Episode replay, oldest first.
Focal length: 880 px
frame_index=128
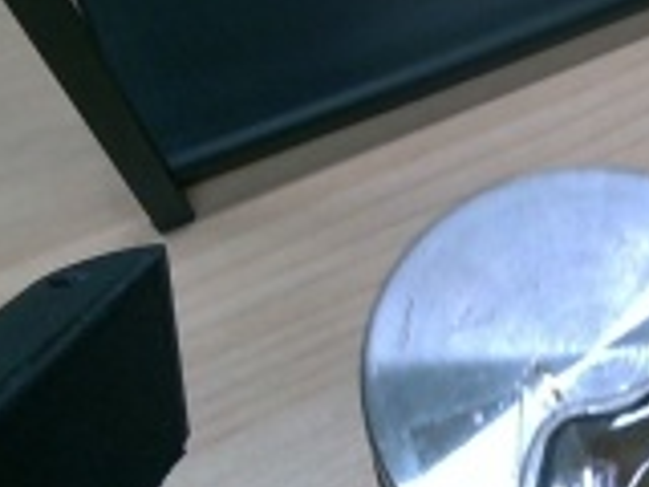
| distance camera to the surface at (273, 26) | 0.260 metres. |
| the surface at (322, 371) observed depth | 0.205 metres. |
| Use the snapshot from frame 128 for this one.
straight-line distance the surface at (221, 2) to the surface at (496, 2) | 0.082 metres. |
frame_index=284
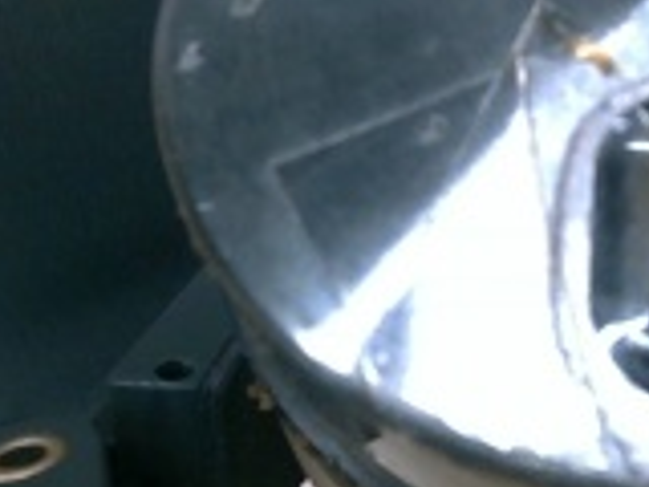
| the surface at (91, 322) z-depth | 0.180 metres. |
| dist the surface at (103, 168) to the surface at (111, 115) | 0.015 metres. |
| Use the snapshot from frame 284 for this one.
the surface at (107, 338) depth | 0.178 metres. |
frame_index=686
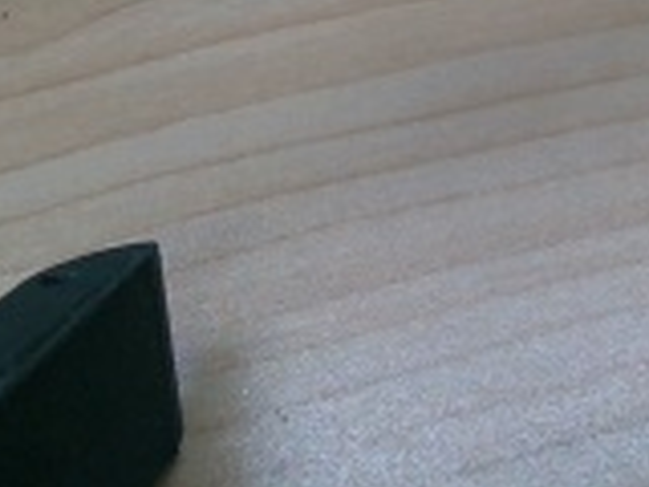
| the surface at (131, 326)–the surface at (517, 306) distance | 0.035 metres. |
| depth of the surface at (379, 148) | 0.093 metres. |
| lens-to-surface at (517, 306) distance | 0.083 metres. |
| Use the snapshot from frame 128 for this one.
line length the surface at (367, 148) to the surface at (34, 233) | 0.084 metres. |
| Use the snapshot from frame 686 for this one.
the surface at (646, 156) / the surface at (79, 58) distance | 0.063 metres. |
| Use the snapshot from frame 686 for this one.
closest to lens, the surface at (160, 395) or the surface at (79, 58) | The surface at (160, 395). |
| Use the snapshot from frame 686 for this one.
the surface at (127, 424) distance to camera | 0.068 metres. |
